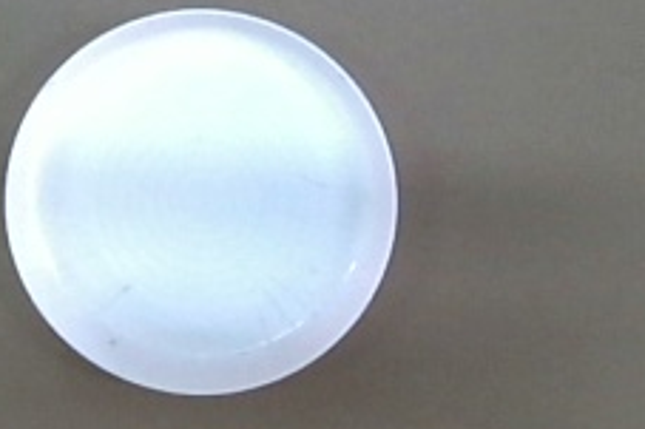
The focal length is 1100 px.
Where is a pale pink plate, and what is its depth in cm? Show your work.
Location: (200, 203)
Edge pixels: (62, 65), (337, 340)
Apparent size = sqrt((337 - 62)**2 + (340 - 65)**2) = 389 px
Actual size ~ 18.7 cm
Depth = focal length * actual size / apparent size = 1100 * 18.7 / 389 = 52.9 cm
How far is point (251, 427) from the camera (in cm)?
55.8
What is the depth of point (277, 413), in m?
0.557
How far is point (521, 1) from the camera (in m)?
0.523
